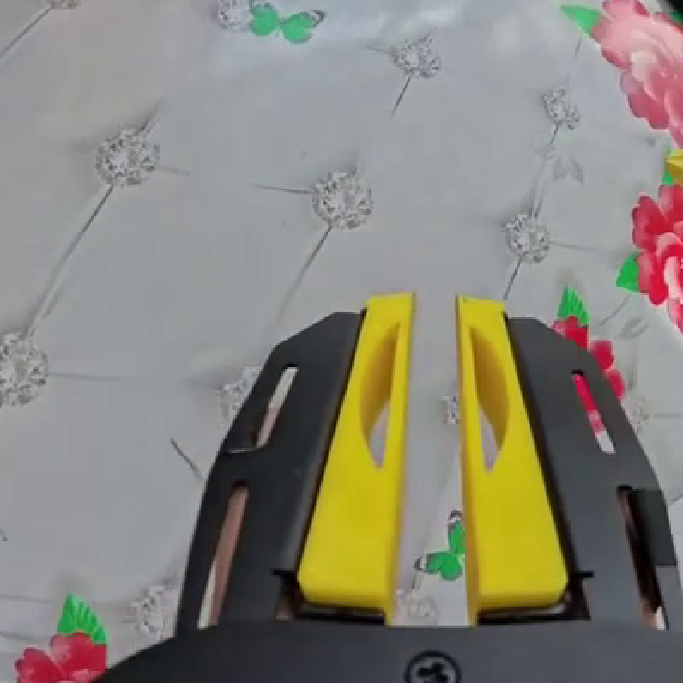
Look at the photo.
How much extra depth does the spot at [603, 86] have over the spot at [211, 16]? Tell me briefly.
About 0.063 metres.
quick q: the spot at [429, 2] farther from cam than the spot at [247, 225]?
Yes
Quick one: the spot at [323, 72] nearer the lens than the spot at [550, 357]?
No
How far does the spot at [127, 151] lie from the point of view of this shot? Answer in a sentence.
I'd say 0.216 metres.
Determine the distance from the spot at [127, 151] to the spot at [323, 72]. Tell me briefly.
Close to 0.114 metres.
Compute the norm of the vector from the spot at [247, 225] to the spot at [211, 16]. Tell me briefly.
Looks like 0.132 metres.
